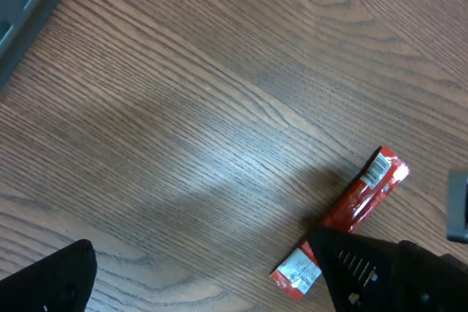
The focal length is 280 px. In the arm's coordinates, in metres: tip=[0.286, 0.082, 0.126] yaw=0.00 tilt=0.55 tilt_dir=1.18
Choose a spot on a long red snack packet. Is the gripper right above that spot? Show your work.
Long red snack packet: pixel (295, 274)
Spot straight below the gripper: (201, 206)
Gap right in the picture ≈ 0.079 m
Gap up in the picture ≈ -0.057 m
Picture right, in the arm's axes = (cos(yaw), sin(yaw)) = (cos(0.00), sin(0.00)) = (1.000, 0.000)
Picture up, in the arm's axes = (-sin(yaw), cos(yaw)) = (0.000, 1.000)
Move = gap right × picture right + gap up × picture up = 0.079 × (1.000, 0.000) + (-0.057) × (0.000, 1.000) = (0.079, -0.057) m
New position = tip + move = (0.286, 0.082) + (0.079, -0.057) = (0.365, 0.025) m
Length of the move = √(0.079² + (-0.057)²) = 0.097 m
Lined up (within 0.02 m)? 0.097 ≥ 0.02, so no
